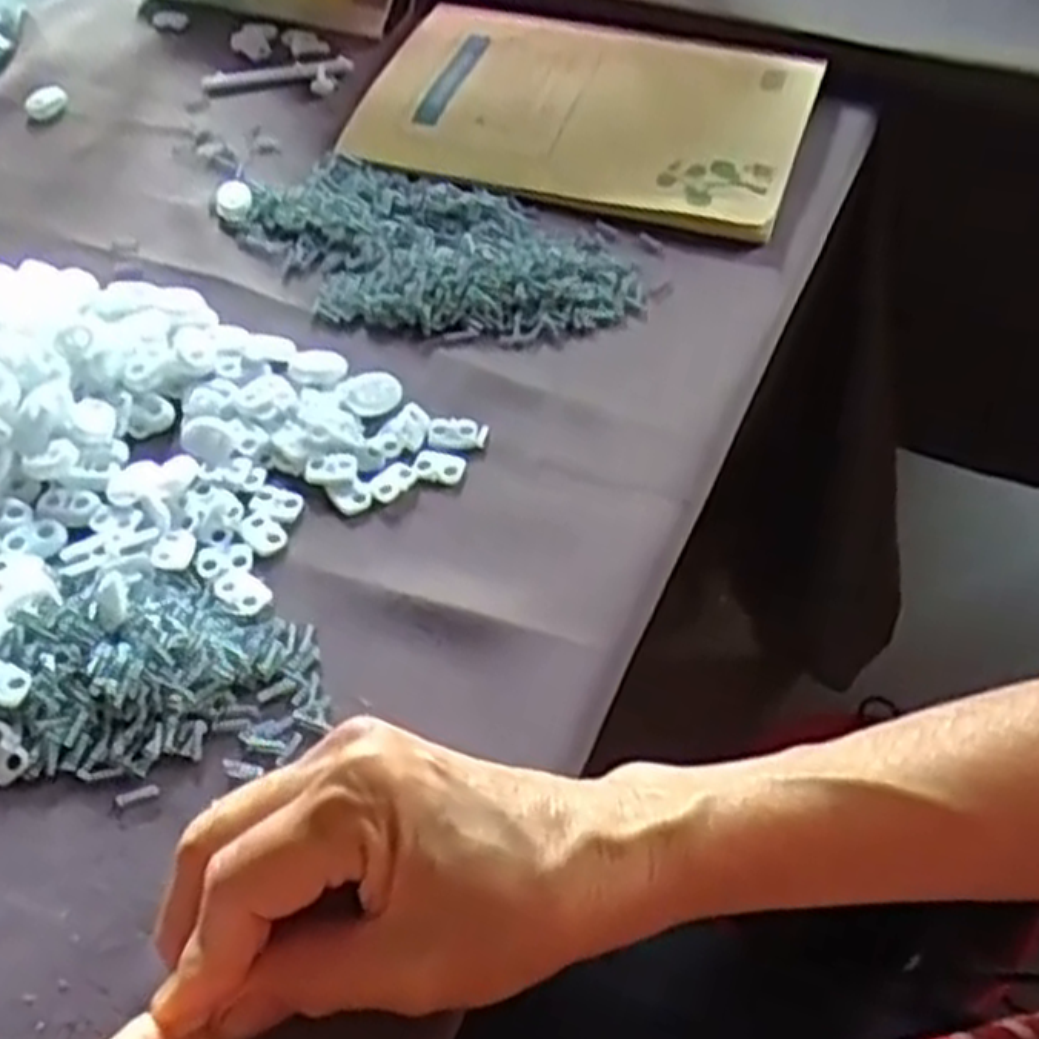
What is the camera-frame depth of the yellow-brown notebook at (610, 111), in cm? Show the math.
Opposite edges: (379, 73), (796, 157)
Physical size across the line of sight: about 20.4 cm
Apparent size = sqrt((796 - 379)^2 + (157 - 73)^2) = 425 px
Focal length: about 1180 px
Distance = focal length * physical size / apparent size = 1180 * 20.4 / 425 = 56.6 cm
